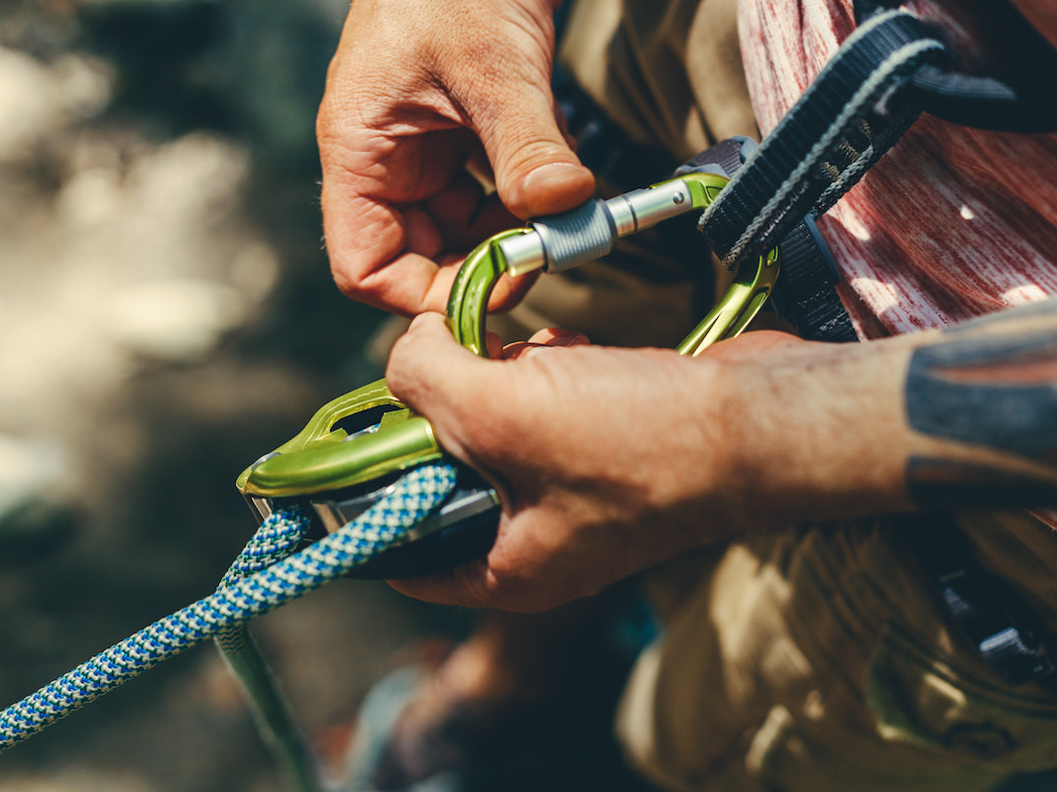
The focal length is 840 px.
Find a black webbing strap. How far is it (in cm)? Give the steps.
Pixel: (823, 138)
Edge pixels: (719, 255), (921, 24)
Apparent size = √((921 - 719)² + (255 - 24)²) = 307 px
Physical size ≈ 9.3 cm
Distance = focal length · physical size / apparent size = 840 · 9.3 / 307 = 25.4 cm
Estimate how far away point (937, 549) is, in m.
0.314
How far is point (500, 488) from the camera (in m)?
0.248
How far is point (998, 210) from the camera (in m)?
0.249
